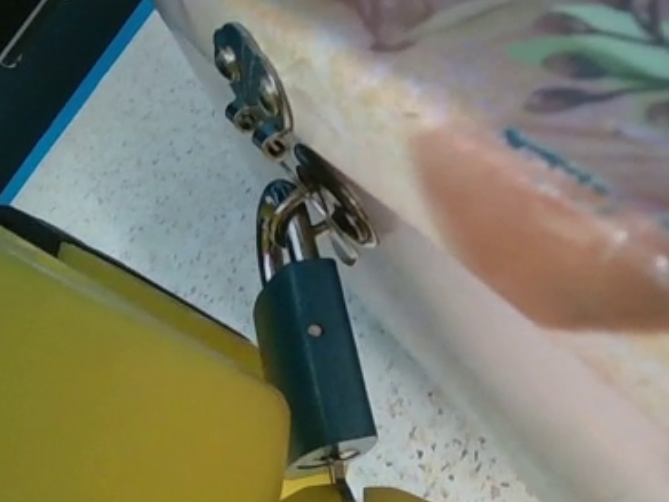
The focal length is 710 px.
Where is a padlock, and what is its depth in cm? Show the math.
Pixel: (309, 353)
Endpoints: (257, 335), (348, 314)
Span in the image = sqrt((348 - 257)**2 + (335 - 314)**2) = 93 px
Physical span ~ 1.4 cm
Depth = focal length * physical span / span in the image = 710 * 1.4 / 93 = 10.7 cm
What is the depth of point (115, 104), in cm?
52.6
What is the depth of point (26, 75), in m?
0.623
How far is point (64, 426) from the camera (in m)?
0.060
